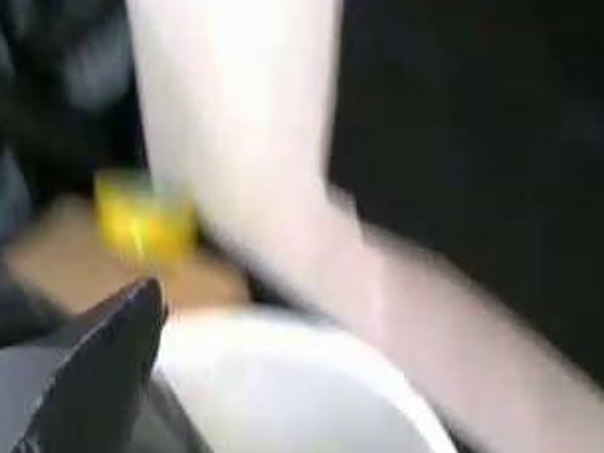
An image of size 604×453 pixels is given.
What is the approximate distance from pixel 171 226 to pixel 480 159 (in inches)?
18.41

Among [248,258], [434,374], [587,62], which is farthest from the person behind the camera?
[248,258]

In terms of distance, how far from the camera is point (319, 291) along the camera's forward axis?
2.410ft

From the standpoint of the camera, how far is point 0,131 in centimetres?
82.2

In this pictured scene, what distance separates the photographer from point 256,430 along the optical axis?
0.419 metres

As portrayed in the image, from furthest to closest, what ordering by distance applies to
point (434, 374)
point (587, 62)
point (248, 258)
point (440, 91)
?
point (248, 258)
point (434, 374)
point (440, 91)
point (587, 62)

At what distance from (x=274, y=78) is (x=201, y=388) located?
0.329m

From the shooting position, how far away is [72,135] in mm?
871

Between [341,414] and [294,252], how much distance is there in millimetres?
357

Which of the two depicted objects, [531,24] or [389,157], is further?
[389,157]

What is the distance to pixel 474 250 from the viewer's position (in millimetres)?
475

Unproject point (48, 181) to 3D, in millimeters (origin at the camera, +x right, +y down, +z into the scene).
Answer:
(-325, -43, 873)

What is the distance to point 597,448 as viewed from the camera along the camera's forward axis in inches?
19.66

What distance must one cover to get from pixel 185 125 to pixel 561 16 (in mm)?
551

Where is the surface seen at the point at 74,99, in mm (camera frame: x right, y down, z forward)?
(-285, -119, 857)

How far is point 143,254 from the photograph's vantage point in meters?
0.807

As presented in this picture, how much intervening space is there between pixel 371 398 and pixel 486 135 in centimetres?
16.2

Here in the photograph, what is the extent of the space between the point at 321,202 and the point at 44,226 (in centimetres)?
40.2

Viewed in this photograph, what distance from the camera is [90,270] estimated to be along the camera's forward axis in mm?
807

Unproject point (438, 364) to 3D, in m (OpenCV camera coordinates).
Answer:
(0.135, 0.102, 0.619)

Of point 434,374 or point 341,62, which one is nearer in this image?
point 341,62

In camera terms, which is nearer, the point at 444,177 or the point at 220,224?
the point at 444,177

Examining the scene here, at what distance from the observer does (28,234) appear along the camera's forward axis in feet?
2.822
